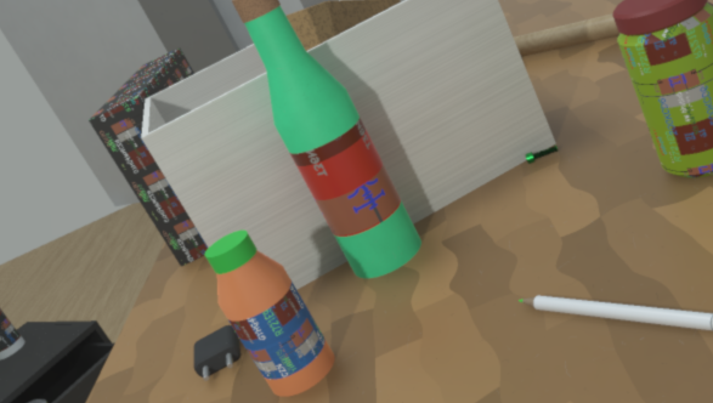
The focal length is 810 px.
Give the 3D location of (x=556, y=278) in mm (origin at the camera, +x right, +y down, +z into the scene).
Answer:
(128, 49, 510)

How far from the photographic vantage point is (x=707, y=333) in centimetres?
40.2

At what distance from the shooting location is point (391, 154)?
666 mm

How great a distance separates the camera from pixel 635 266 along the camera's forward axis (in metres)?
0.482

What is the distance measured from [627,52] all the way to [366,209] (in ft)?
0.716

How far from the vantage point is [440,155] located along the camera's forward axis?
67.6 centimetres

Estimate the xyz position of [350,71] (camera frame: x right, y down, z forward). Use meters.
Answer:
(-0.005, -0.103, 0.640)

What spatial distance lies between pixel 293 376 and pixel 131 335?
280 mm

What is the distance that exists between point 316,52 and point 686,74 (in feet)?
0.905

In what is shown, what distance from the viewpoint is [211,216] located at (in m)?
0.646

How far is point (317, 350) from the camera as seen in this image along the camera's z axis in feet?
1.756

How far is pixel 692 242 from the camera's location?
476 mm

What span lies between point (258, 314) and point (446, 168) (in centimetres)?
23.9

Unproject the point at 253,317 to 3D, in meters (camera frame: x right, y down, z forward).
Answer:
(-0.064, 0.073, 0.513)

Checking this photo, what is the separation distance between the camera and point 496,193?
2.179ft

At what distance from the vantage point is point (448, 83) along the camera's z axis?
0.661 metres
